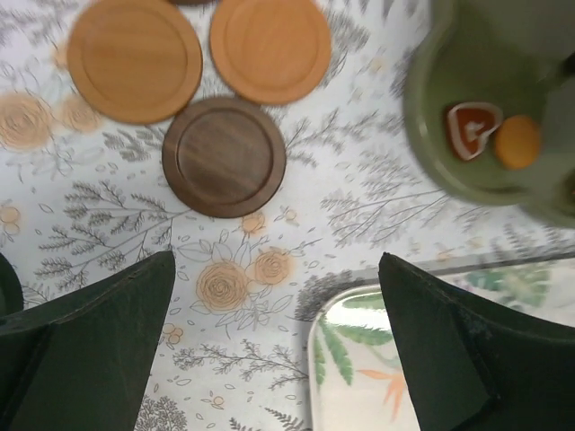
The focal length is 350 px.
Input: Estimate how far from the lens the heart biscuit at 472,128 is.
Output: 27.9 centimeters
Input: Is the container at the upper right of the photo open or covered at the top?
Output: Open at the top
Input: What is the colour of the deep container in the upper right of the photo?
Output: The container is olive green.
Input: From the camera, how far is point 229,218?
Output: 26.4 centimeters
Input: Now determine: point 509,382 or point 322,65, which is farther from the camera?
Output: Point 322,65
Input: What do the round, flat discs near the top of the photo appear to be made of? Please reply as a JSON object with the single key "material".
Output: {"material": "wood"}
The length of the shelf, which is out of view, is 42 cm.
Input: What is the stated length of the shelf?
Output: 42 cm
